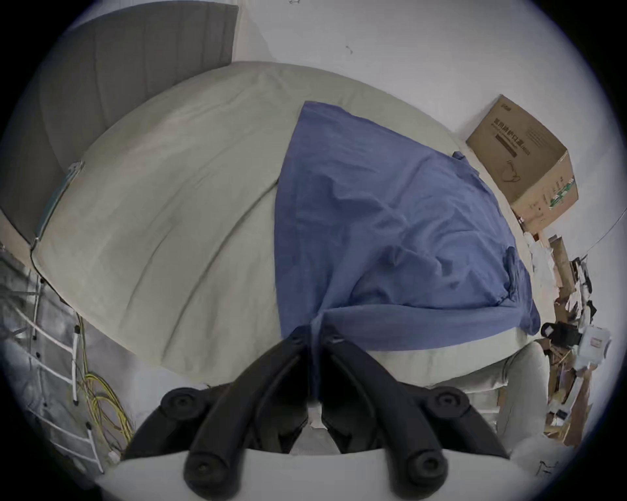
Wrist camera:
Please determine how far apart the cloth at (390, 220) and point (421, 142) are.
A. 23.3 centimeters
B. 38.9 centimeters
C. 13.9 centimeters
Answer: B. 38.9 centimeters
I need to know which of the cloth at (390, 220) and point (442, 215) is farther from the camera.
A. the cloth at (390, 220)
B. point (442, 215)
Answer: B. point (442, 215)
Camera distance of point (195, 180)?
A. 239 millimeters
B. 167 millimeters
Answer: B. 167 millimeters
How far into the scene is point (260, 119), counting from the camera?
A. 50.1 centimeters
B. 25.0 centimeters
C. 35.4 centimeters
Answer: B. 25.0 centimeters
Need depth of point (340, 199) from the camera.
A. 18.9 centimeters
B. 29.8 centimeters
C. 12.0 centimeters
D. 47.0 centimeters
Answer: A. 18.9 centimeters
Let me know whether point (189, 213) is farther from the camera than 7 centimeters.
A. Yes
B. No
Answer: A. Yes
